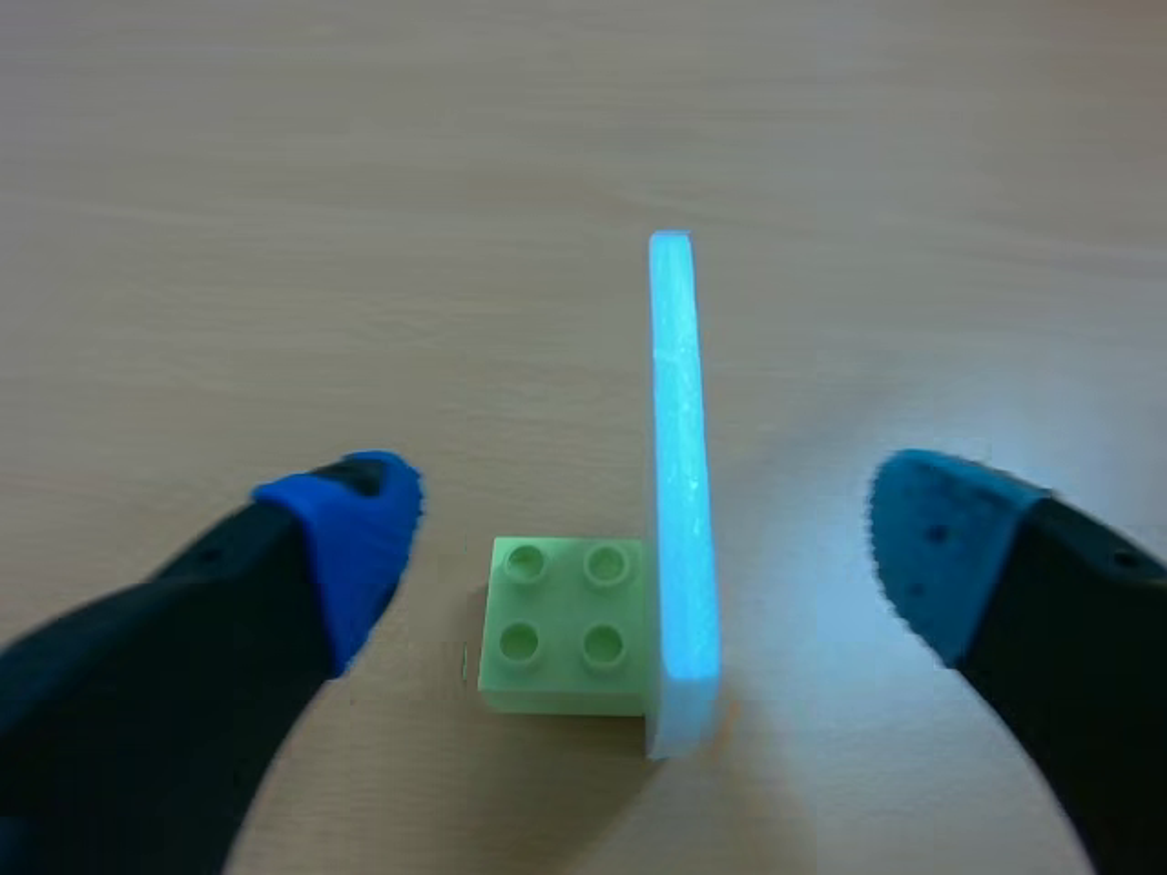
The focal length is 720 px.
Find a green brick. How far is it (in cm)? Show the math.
Pixel: (566, 637)
Opposite edges: (562, 714), (568, 539)
Span in the image = sqrt((568 - 562)**2 + (714 - 539)**2) = 175 px
Actual span ~ 3.3 cm
Distance = focal length * actual span / span in the image = 720 * 3.3 / 175 = 13.6 cm
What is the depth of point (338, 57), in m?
0.265
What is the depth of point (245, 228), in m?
0.219
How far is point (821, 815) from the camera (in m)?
0.139
